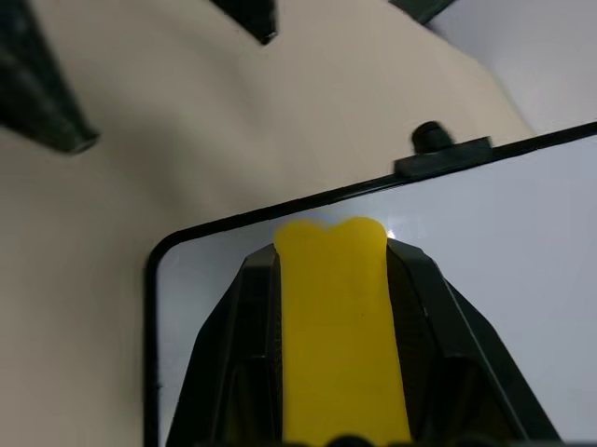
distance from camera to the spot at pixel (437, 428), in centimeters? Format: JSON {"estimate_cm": 6.9}
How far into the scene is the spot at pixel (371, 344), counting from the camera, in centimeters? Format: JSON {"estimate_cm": 8.2}
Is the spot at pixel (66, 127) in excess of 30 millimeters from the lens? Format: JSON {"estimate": true}
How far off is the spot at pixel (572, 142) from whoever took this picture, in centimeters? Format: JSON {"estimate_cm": 13.4}
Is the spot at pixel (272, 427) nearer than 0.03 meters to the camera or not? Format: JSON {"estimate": false}
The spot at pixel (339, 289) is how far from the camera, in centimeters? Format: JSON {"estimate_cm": 8.7}
